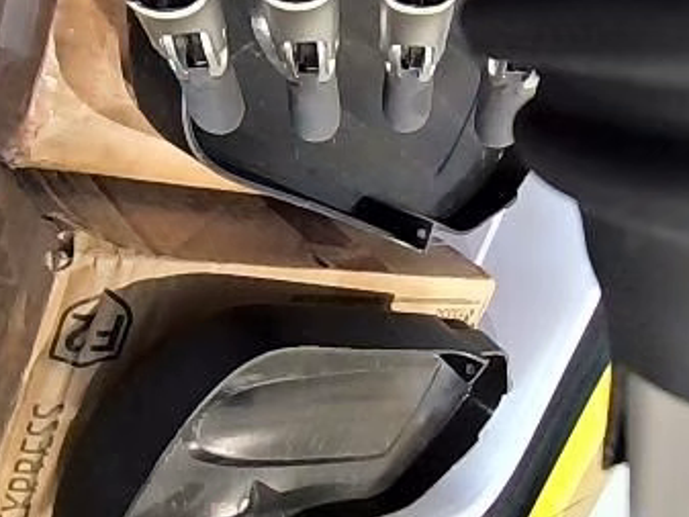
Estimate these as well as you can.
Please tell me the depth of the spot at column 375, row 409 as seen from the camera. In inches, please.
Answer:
16.6
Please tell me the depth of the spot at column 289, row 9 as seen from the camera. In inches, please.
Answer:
5.6
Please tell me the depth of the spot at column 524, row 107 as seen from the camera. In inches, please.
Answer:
2.8
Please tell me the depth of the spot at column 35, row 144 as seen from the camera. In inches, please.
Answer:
10.1
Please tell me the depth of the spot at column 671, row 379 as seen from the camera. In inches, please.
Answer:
2.4
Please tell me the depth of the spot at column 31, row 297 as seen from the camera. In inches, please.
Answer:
10.4
